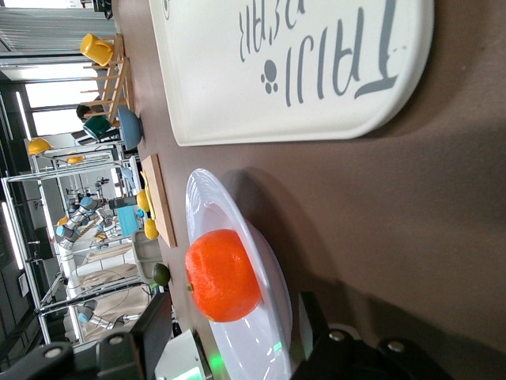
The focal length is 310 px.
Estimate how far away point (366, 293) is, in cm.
14.4
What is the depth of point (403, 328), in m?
0.127
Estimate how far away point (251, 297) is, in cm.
23.3
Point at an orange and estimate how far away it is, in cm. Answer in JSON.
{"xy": [224, 288], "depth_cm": 22.8}
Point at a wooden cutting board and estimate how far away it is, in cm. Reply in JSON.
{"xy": [152, 170], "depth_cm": 77.7}
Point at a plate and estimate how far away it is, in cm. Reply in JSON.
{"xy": [254, 343], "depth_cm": 28.1}
